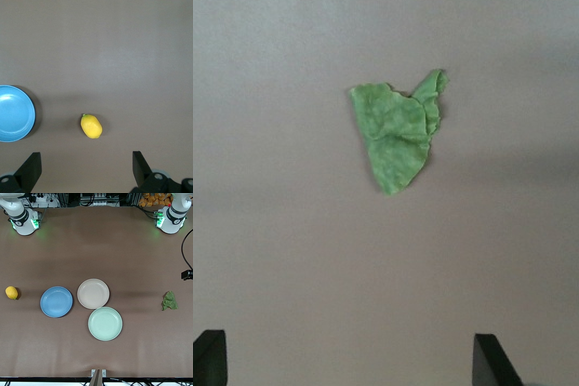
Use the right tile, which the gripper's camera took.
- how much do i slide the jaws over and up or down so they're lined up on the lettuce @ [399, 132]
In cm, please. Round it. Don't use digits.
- three centimetres right, then ten centimetres up
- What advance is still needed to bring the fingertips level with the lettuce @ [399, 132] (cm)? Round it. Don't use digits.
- twenty-seven centimetres
